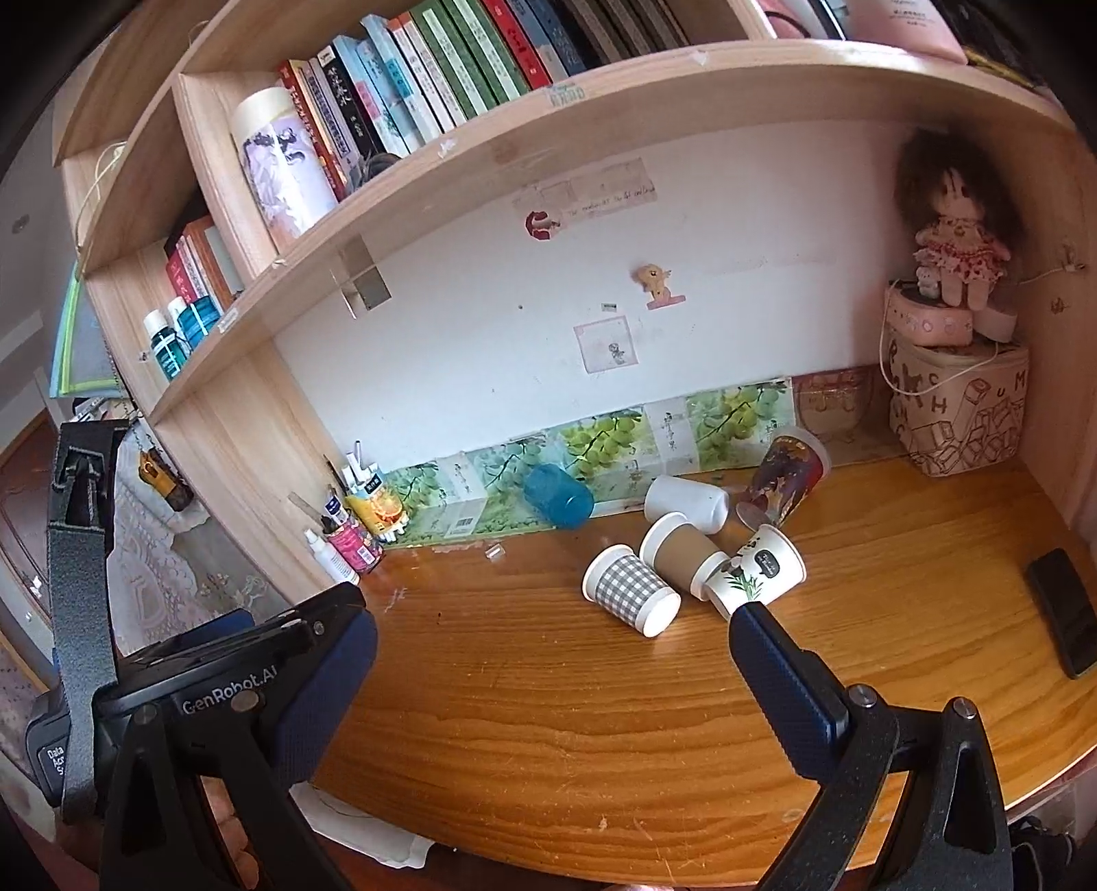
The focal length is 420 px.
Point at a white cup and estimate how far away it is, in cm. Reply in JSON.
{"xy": [706, 506], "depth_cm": 45.1}
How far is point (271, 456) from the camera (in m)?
0.60
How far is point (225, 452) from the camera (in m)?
0.51
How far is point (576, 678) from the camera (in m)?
0.40
